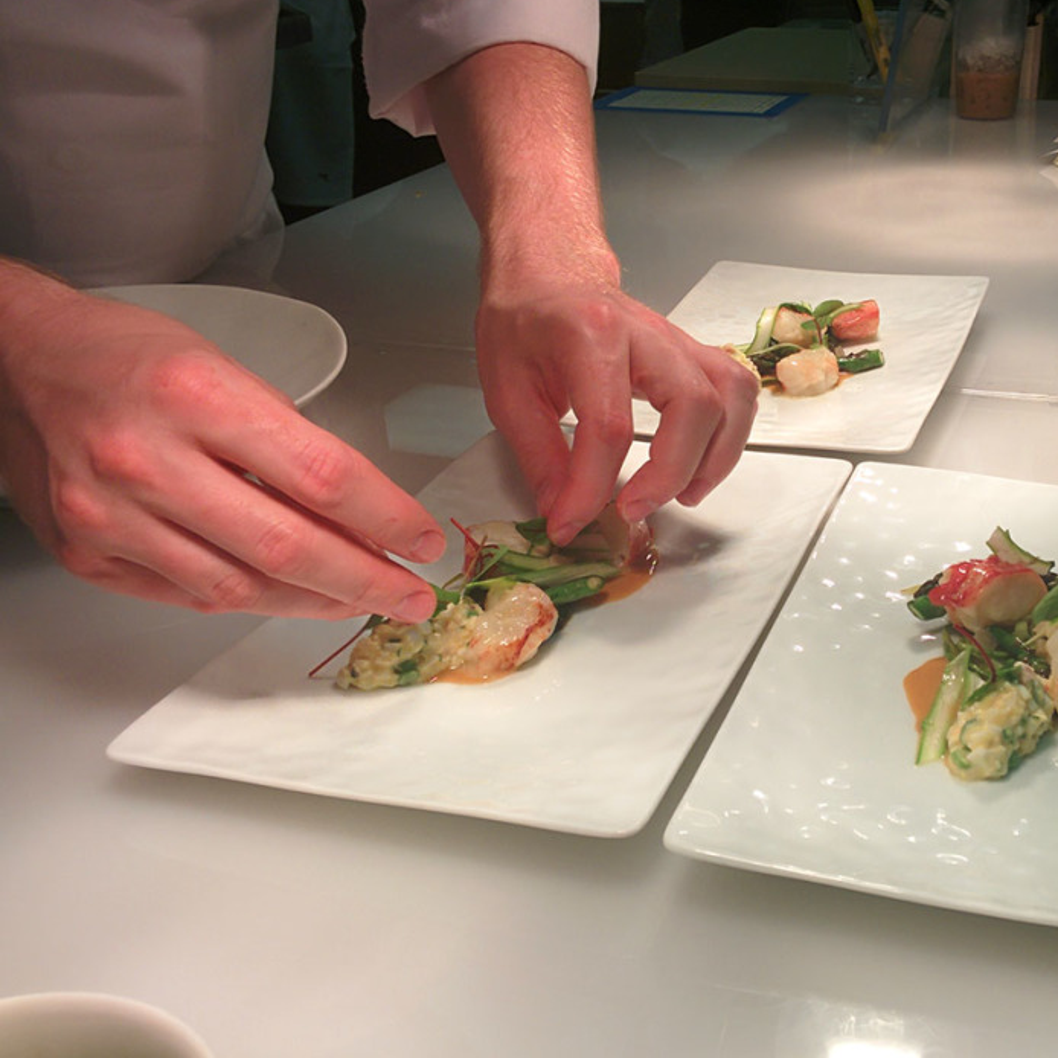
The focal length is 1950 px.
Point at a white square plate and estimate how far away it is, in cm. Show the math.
Pixel: (540, 712)
Endpoints: (110, 755), (840, 487)
Span in the image = √((840 − 110)² + (755 − 487)²) = 778 px
Real span ≈ 31.8 cm
Distance = focal length × real span ÷ span in the image = 1950 × 31.8 ÷ 778 = 79.7 cm
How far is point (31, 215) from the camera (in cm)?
114.1
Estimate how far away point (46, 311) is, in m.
0.80
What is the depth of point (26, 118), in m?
1.10
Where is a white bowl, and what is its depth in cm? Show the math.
Pixel: (252, 330)
Endpoints: (89, 288), (342, 363)
Span in the image = √((342 − 89)² + (363 − 288)²) = 264 px
Real span ≈ 13.5 cm
Distance = focal length × real span ÷ span in the image = 1950 × 13.5 ÷ 264 = 99.7 cm
